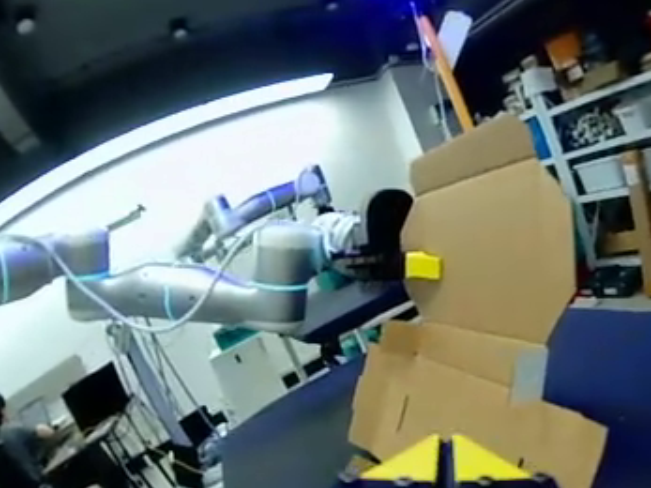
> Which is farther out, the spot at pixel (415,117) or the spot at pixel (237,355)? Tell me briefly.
Probably the spot at pixel (415,117).
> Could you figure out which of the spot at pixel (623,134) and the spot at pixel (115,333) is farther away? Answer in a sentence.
The spot at pixel (623,134) is deeper.
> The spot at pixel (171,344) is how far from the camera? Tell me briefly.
Depth: 2.98 m.
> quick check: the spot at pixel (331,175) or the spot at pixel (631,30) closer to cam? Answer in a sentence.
The spot at pixel (631,30) is nearer.
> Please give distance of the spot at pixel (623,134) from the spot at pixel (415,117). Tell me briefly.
Estimated: 2.06 m.
